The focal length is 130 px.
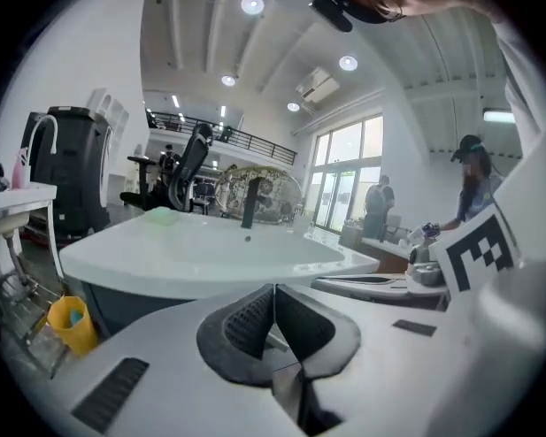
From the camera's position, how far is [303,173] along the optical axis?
5.791 m

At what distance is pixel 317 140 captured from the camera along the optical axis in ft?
17.715

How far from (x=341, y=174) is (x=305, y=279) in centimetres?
519.1

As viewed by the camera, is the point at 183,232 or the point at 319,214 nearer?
the point at 183,232

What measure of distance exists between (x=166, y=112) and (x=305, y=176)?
21.624 feet

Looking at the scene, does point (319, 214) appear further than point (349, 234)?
Yes

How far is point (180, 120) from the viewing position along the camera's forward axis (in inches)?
160.02

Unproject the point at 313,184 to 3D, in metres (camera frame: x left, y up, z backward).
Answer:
(-1.755, 1.474, -5.541)

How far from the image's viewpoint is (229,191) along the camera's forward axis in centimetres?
64.2

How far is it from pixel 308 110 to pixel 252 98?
238.8 cm

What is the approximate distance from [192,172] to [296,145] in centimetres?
633.1

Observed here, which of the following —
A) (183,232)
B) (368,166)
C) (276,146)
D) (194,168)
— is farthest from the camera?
(276,146)

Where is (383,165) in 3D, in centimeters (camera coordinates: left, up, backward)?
(-291.5, 139.1, -280.3)

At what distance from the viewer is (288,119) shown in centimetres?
544.7

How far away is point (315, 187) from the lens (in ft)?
17.753

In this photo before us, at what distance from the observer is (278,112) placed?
5132 millimetres

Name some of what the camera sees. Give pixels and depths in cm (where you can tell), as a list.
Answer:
- yellow cup (69,322)
- black faucet (249,203): 48.1 cm

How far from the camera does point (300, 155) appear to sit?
6.002 m
